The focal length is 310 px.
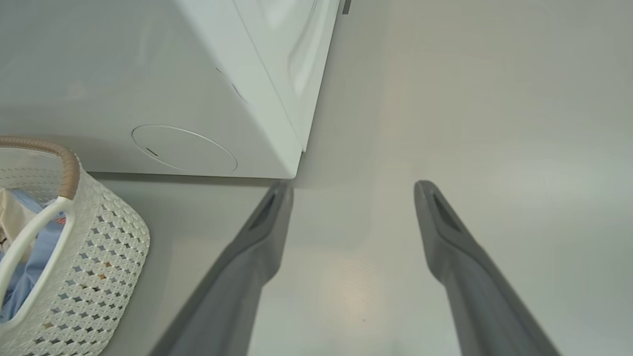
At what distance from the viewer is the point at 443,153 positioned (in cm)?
40.8

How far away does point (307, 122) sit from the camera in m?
0.447

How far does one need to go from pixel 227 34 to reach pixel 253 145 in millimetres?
121

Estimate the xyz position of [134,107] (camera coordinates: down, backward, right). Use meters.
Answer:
(-0.066, -0.306, -0.172)

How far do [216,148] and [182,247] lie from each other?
0.503 ft

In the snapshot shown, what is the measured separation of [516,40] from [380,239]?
0.425m

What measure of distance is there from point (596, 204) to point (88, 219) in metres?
0.546

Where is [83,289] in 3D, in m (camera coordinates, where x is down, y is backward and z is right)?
(0.110, -0.313, -0.230)

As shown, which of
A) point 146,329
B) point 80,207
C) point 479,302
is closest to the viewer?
point 479,302

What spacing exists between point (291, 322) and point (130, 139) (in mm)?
273

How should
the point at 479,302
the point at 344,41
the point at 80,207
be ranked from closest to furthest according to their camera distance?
1. the point at 479,302
2. the point at 80,207
3. the point at 344,41

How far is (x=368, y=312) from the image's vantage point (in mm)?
320

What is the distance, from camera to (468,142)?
0.409 metres

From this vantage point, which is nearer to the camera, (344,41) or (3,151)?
(3,151)

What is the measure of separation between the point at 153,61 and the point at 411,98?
1.174 feet

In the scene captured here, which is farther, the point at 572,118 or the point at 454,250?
the point at 572,118

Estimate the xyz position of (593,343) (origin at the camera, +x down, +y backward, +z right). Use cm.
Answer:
(15.4, -25.4, 25.7)

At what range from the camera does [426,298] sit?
1.027ft

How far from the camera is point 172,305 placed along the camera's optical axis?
1.226ft

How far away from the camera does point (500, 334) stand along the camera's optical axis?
5.9 cm

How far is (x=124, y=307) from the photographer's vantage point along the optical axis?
1.228 feet

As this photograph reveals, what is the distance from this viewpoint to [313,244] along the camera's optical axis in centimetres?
37.8

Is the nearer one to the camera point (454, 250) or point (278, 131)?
point (454, 250)
